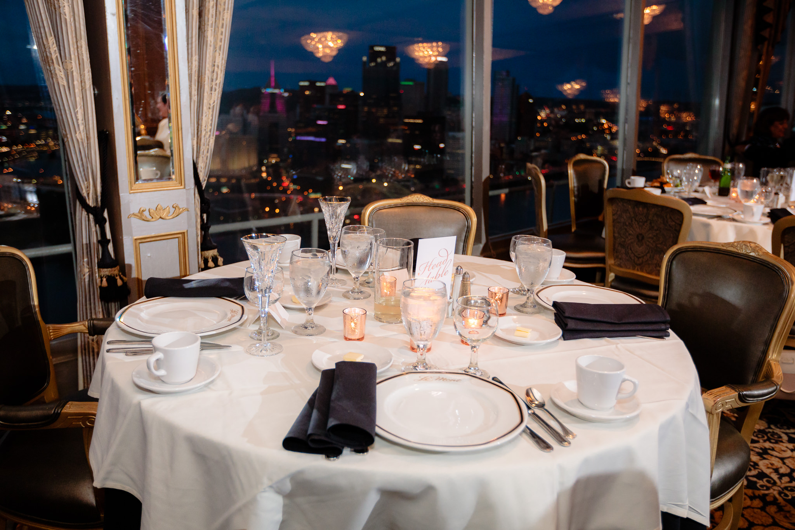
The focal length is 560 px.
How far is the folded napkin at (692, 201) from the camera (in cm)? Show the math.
Edge pixels: (682, 199), (706, 204)
Actual size ≈ 15.1 cm
Size in pixels = √((706 - 682)² + (204 - 199)²) = 25 px
Depth = focal length · actual size / size in pixels = 560 · 15.1 / 25 = 338.2 cm
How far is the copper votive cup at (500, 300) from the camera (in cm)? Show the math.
Edge pixels: (500, 286), (500, 316)
Actual size ≈ 7.8 cm
Size in pixels = 316 - 286 = 30 px
Depth = focal length · actual size / size in pixels = 560 · 7.8 / 30 = 145.6 cm
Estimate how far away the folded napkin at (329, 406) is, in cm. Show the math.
Edge pixels: (336, 363), (336, 457)
Actual size ≈ 14.9 cm
Size in pixels = 457 - 363 = 94 px
Depth = focal length · actual size / size in pixels = 560 · 14.9 / 94 = 88.8 cm
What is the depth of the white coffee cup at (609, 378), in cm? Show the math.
Edge pixels: (576, 382), (638, 382)
Actual size ≈ 10.8 cm
Size in pixels = 638 - 576 = 62 px
Depth = focal length · actual size / size in pixels = 560 · 10.8 / 62 = 97.5 cm
